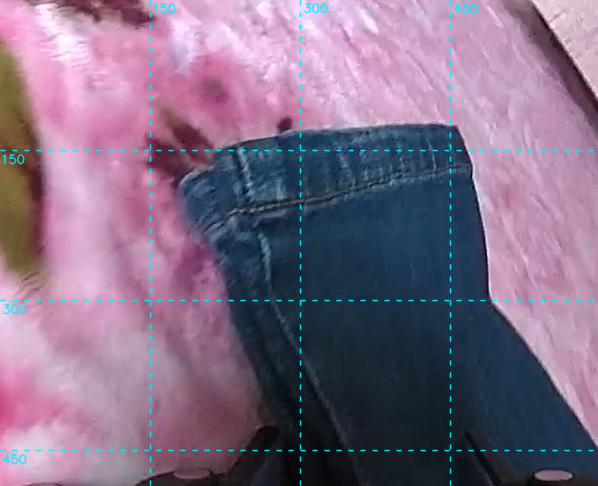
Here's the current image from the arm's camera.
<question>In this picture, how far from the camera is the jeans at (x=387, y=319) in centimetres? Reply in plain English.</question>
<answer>The jeans at (x=387, y=319) sits about 17.1cm away.</answer>
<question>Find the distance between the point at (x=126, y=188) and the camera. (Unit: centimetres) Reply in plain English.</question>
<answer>Close to 15.7cm.</answer>
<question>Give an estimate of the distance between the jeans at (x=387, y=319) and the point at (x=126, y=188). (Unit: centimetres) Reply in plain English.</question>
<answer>7.1cm</answer>
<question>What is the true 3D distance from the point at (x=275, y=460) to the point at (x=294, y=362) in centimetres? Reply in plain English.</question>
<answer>Estimated: 3.1cm.</answer>
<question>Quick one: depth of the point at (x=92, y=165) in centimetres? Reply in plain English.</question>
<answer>About 15.2cm.</answer>
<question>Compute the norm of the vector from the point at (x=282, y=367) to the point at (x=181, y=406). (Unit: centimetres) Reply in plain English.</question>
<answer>Looks like 2.4cm.</answer>
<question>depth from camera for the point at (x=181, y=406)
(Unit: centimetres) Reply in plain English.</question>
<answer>It's about 14.0cm away.</answer>
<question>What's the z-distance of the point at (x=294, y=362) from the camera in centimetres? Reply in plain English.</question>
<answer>It's about 15.1cm away.</answer>
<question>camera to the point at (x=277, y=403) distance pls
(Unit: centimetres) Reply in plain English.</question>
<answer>It's 15.1cm away.</answer>
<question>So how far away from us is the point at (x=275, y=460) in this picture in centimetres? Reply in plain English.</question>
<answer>About 12.4cm from the camera.</answer>
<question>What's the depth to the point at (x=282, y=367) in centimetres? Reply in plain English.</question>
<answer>15.0cm, roughly.</answer>
